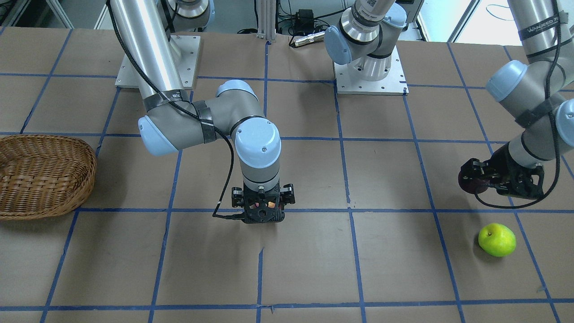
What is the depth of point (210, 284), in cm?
75.4
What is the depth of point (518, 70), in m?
0.578
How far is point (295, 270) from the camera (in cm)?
77.6
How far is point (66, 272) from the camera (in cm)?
74.8
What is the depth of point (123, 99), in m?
1.026
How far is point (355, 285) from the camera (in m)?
0.768
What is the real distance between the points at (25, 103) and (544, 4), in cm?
138.2
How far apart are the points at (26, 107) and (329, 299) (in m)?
1.080
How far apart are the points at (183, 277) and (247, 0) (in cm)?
220.4
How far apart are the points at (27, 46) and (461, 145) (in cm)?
153.1
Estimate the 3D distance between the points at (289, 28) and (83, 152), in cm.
173.8
